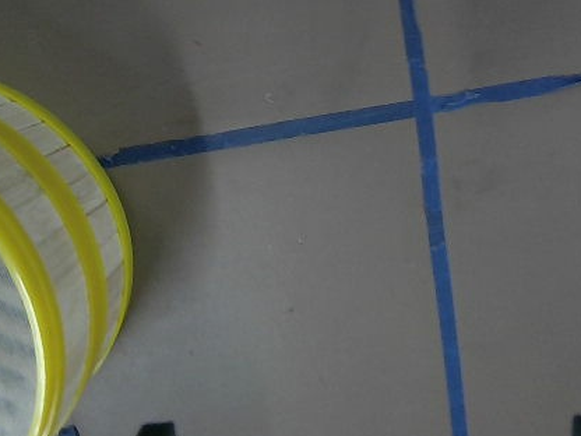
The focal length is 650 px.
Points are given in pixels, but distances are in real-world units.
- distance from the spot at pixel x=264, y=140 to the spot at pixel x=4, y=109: 13.4cm
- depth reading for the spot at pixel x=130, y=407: 41.5cm
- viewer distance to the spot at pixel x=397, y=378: 40.5cm
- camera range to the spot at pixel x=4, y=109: 32.7cm
